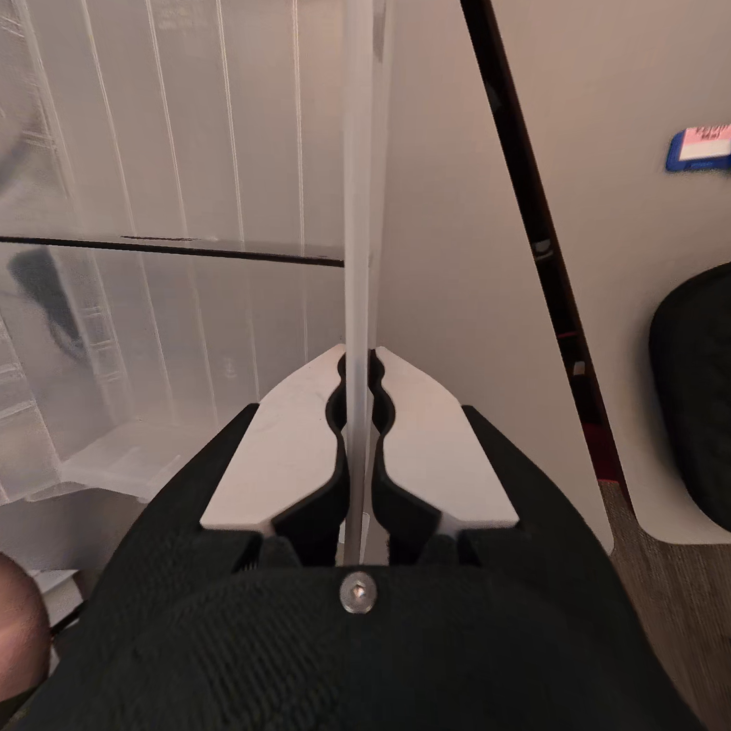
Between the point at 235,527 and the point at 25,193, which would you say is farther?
the point at 25,193

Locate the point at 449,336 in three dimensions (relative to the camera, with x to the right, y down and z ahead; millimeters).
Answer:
(68, -23, 258)

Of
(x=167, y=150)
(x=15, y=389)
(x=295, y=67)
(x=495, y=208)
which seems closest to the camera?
(x=295, y=67)

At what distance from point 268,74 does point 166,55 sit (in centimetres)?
4.6

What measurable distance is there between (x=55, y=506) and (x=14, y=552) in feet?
0.865

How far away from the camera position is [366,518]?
10.52 inches

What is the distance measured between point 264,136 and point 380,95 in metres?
0.136

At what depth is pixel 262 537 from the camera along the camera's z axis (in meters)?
0.062

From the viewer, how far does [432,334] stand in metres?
0.262

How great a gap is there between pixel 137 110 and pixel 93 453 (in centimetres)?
20.7

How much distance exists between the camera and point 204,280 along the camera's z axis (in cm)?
16.9

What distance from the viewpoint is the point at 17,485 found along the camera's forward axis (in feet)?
0.663

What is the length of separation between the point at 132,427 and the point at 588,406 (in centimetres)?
35.7

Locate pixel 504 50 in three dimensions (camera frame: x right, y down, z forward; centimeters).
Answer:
(9.7, -22.1, 22.9)

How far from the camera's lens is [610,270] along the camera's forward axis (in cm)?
23.7

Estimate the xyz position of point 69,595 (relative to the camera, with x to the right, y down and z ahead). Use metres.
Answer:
(-2.071, 1.610, 2.197)

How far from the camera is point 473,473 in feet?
0.243

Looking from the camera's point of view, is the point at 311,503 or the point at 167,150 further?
the point at 167,150

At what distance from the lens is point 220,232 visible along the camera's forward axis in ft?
0.519

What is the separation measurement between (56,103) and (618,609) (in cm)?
26.2

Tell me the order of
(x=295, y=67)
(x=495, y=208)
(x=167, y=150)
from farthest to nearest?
1. (x=495, y=208)
2. (x=167, y=150)
3. (x=295, y=67)

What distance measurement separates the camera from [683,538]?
0.254 m

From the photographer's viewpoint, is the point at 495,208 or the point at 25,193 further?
the point at 495,208
